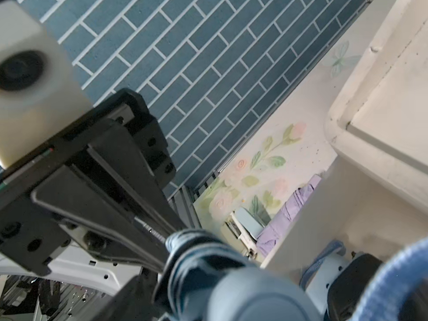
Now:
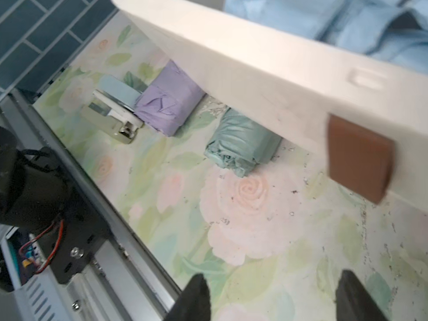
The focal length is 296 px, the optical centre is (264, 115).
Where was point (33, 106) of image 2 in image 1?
[193, 205]
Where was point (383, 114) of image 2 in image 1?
out of view
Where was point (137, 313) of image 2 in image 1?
out of view
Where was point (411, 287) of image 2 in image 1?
out of view
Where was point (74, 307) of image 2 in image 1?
out of view
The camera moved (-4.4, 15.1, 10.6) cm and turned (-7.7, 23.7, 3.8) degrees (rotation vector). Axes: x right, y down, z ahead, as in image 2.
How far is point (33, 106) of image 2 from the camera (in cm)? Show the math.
Match in image 1: (193, 205)
Lens distortion: small, but non-square pixels can throw off triangulation
Depth by eye ≈ 52.3 cm
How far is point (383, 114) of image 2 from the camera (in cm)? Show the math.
Match in image 1: out of view, so can't triangulate
Depth by eye ≈ 7.4 cm
